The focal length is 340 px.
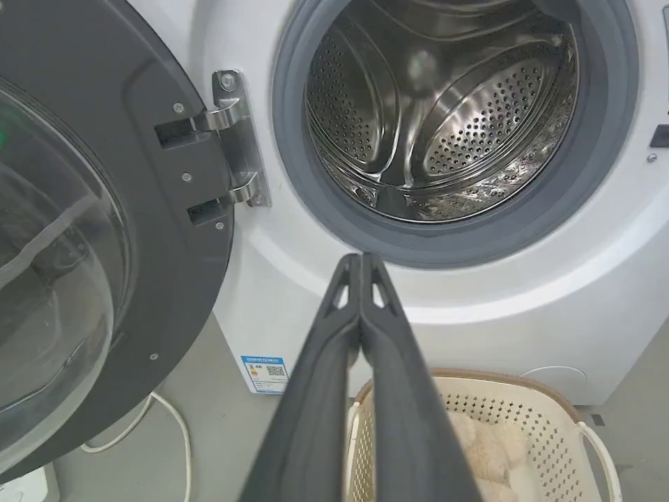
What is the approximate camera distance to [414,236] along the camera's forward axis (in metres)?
0.46

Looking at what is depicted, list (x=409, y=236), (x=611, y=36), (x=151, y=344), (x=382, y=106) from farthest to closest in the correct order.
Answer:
(x=382, y=106)
(x=409, y=236)
(x=151, y=344)
(x=611, y=36)

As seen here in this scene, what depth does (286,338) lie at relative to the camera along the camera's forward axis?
1.734 feet

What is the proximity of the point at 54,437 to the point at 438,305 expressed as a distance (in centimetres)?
44.5

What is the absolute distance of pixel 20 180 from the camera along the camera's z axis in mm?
231

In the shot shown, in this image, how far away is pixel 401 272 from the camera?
44.2 cm

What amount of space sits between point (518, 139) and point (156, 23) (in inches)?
27.07

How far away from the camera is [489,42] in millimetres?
660

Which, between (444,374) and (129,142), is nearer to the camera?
(129,142)

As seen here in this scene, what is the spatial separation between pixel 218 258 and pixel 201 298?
50mm

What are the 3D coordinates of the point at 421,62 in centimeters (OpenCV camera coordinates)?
(17.5, -38.4, 69.1)

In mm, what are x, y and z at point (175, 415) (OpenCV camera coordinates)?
(-296, 306, 652)

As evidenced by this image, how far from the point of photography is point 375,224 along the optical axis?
1.528 feet

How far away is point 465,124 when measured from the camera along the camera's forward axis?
0.74 meters

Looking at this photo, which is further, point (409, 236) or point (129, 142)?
point (409, 236)

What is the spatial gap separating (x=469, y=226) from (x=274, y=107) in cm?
27.9

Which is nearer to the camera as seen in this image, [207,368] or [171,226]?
[171,226]

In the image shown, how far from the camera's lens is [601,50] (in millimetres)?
272

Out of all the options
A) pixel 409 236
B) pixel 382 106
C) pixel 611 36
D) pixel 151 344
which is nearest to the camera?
pixel 611 36

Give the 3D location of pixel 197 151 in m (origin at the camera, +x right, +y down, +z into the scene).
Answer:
(-0.122, -0.089, 0.323)

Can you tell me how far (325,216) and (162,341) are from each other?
0.733 feet

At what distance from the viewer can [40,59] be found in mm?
244

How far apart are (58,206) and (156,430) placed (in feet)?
1.79
